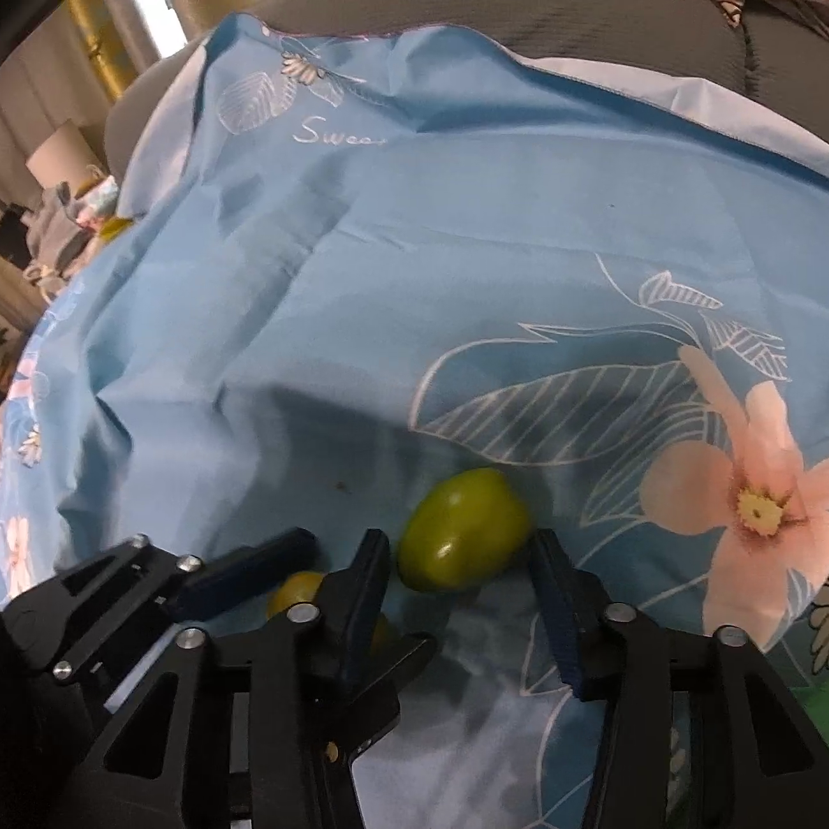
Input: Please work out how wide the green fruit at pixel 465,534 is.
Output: 4.2 centimeters.
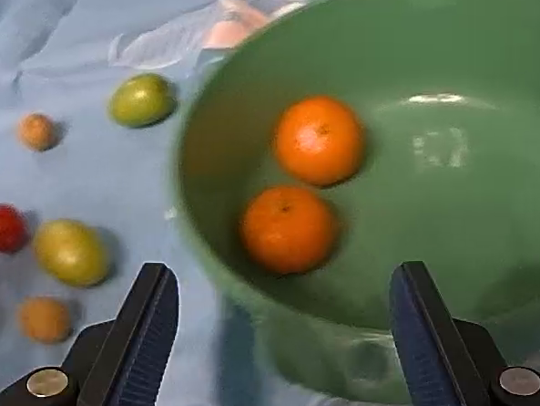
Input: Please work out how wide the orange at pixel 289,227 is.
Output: 4.3 centimeters.
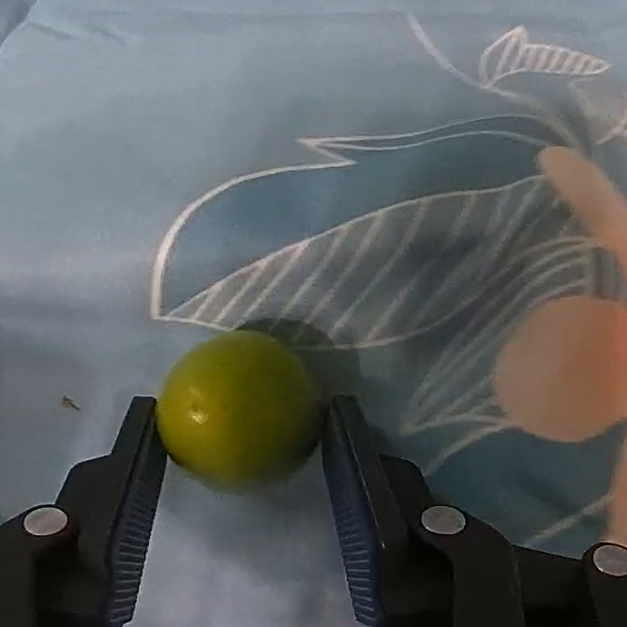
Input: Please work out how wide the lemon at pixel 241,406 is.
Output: 3.1 centimeters.
